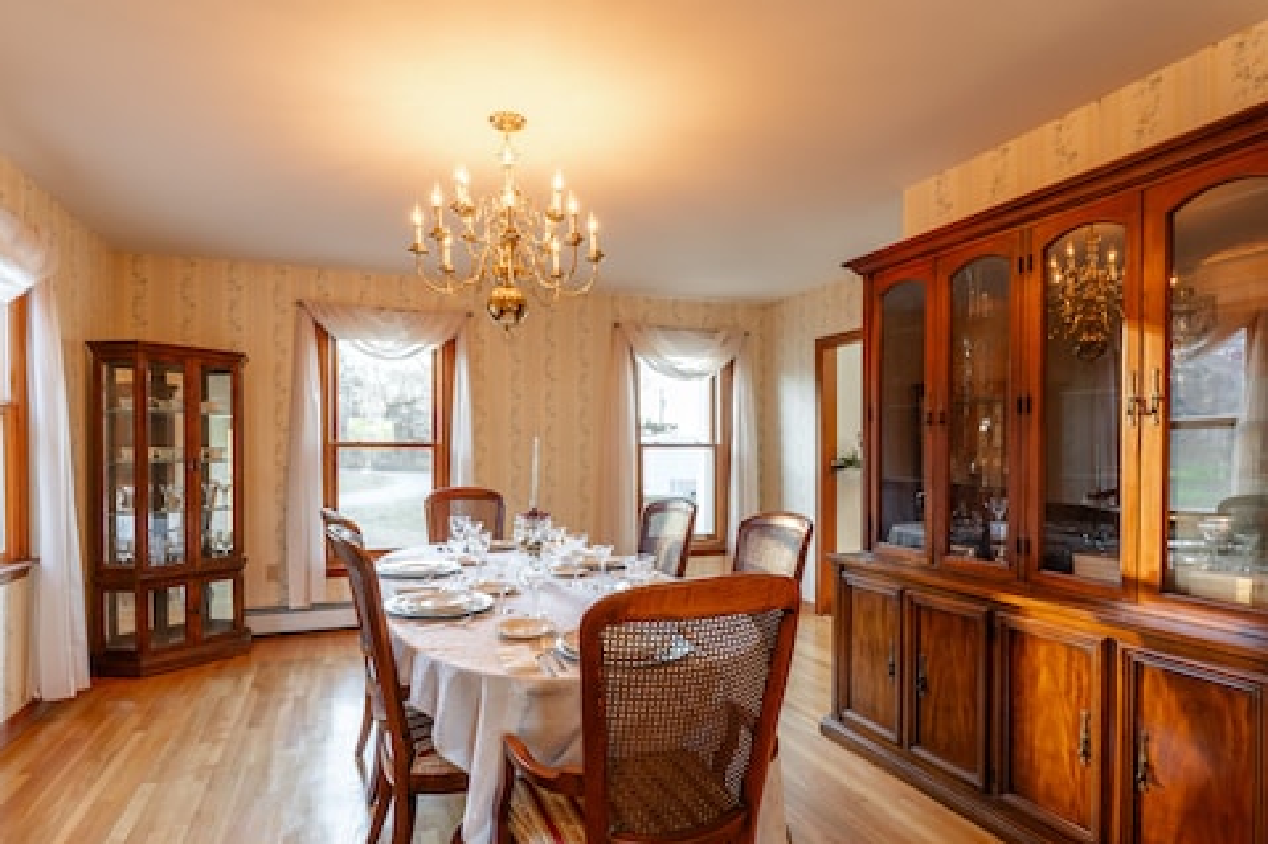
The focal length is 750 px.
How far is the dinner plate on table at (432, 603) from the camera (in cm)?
230.1
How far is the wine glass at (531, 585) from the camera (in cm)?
274.8
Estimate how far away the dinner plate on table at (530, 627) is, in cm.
207.2
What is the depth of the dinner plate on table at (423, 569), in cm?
293.9
